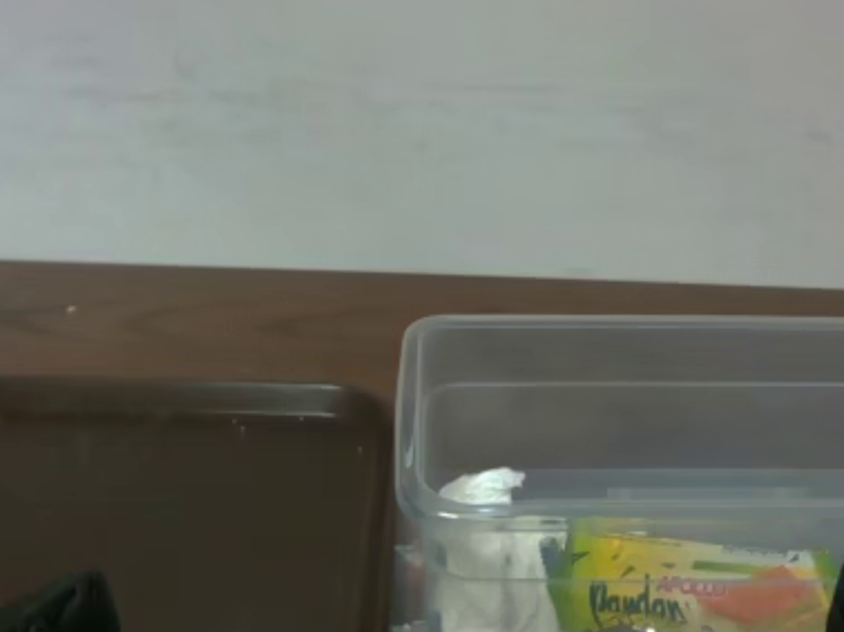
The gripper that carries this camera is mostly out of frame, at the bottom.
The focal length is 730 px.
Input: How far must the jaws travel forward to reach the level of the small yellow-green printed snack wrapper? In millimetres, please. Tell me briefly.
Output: Around 163 mm forward.
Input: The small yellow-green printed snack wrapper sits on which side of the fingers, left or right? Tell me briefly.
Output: Hmm, right.
